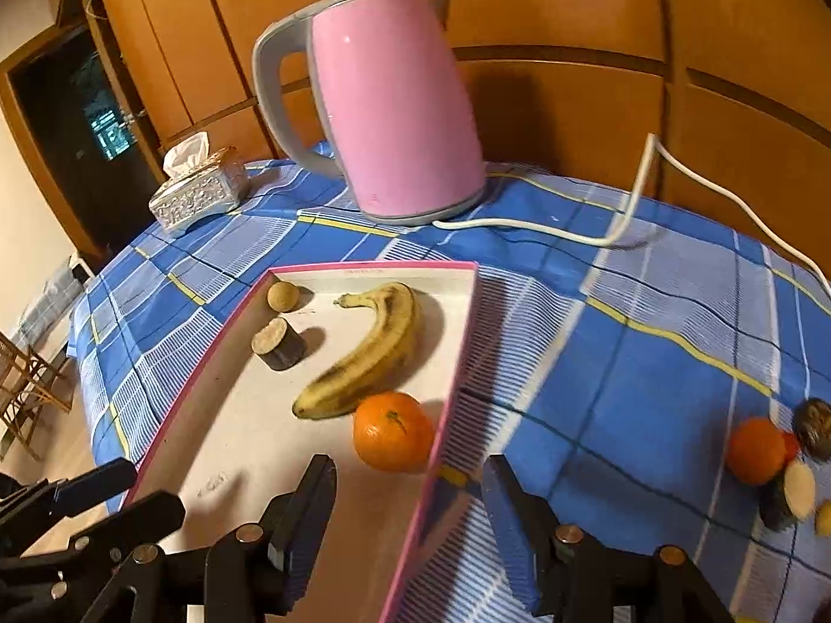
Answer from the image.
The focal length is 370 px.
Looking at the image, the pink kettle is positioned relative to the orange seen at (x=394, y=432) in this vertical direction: up.
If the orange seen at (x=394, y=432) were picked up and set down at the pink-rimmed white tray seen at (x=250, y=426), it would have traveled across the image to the left.
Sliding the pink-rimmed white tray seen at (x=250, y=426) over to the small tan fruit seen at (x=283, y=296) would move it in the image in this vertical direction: up.
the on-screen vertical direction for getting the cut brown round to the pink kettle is up
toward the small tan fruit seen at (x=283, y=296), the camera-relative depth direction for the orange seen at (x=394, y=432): farther
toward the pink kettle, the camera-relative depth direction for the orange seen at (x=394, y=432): farther
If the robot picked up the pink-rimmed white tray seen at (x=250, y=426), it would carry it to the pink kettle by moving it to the right in the frame.
